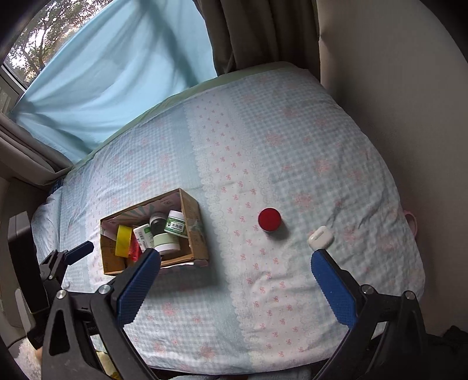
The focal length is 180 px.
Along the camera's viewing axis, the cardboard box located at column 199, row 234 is 41.5 centimeters out.
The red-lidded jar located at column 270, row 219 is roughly 5.2 centimeters across.
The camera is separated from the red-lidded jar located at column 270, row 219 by 38.4 centimeters.
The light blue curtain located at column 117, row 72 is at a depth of 58.8 centimeters.
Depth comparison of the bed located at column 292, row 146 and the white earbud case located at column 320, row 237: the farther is the bed.
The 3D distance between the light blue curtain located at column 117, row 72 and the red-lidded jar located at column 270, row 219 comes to 97.9 centimeters.
